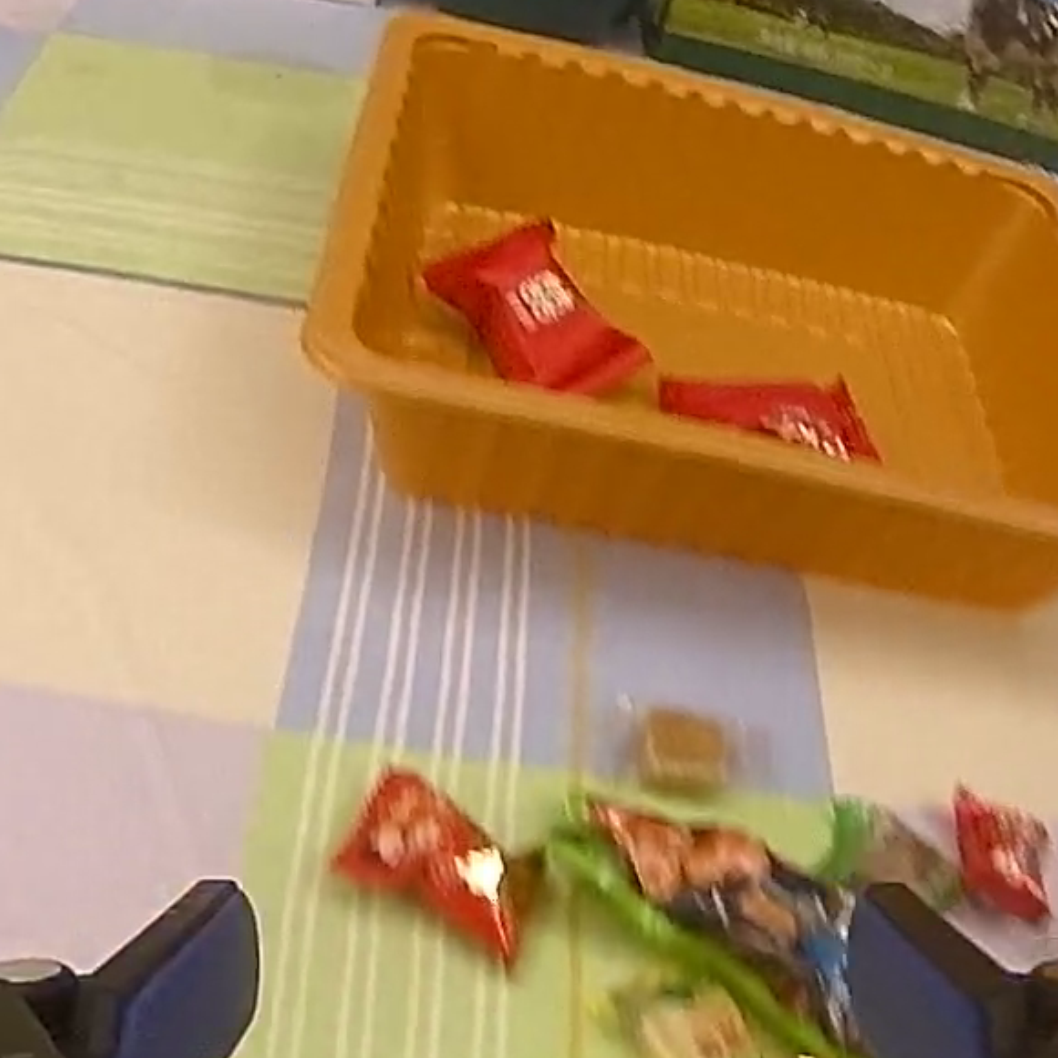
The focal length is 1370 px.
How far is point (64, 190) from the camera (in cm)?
46.2
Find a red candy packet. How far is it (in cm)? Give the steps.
Position in the image: (414, 841)
Endpoints: (359, 814), (530, 908)
Apparent span = sqrt((530 - 359)^2 + (908 - 814)^2) = 195 px
Real span ≈ 4.4 cm
Distance = focal length * real span / apparent span = 1370 * 4.4 / 195 = 30.9 cm
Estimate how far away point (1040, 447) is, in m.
0.467
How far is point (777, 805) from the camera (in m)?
0.356
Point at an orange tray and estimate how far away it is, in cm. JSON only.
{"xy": [759, 232], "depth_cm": 51.9}
